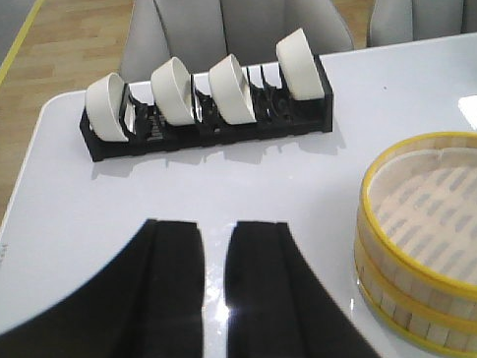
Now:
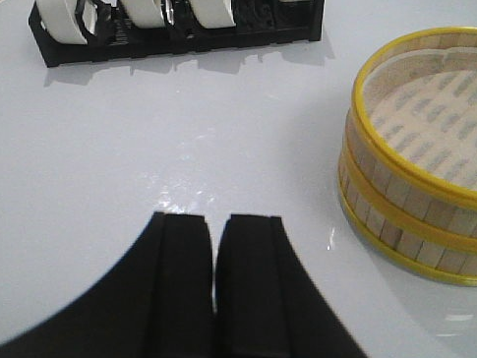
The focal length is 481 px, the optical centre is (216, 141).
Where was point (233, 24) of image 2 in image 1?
[254, 120]
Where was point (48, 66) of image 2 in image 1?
[94, 160]
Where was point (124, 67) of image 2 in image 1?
[160, 159]
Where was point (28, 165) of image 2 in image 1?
[80, 254]
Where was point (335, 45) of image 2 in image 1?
[346, 135]
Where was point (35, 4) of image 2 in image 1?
[85, 111]
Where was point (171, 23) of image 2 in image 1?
[200, 120]
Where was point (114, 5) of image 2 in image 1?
[150, 104]
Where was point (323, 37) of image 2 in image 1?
[334, 129]
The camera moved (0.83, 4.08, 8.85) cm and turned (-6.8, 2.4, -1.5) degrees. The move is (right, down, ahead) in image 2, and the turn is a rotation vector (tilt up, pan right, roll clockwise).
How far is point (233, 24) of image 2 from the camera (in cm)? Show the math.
In image 1: (254, 120)
Lens distortion: small
With the camera's turn undone = (254, 120) rotated by (6.8, -2.4, 1.5) degrees = (235, 63)
Disparity in y = 63 − 24 = 39 px
Pixels from centre = 63 − 141 = -78 px
Depth = (focal length × move down − pixels from centre × move ahead) ÷ disparity = (481 × 4.08 − (-78) × 8.85) ÷ 39 = (1962.48 − (-690.3)) ÷ 39 = 2652.78 ÷ 39 = 68.0 cm
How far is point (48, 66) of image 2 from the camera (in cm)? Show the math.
In image 1: (94, 160)
Lens distortion: small
With the camera's turn undone = (94, 160) rotated by (6.8, -2.4, 1.5) degrees = (72, 99)
Disparity in y = 99 − 66 = 33 px
Pixels from centre = 99 − 141 = -42 px
Depth = (focal length × move down − pixels from centre × move ahead) ÷ disparity = (481 × 4.08 − (-42) × 8.85) ÷ 33 = (1962.48 − (-371.7)) ÷ 33 = 2334.18 ÷ 33 = 70.7 cm
